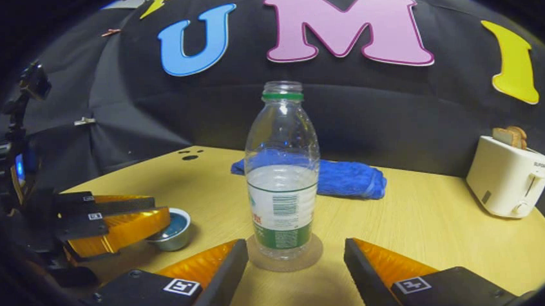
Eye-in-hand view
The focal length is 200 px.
For the bottle, the width is 6.3 centimeters.
The bottle appears at a camera distance of 15.1 centimeters.
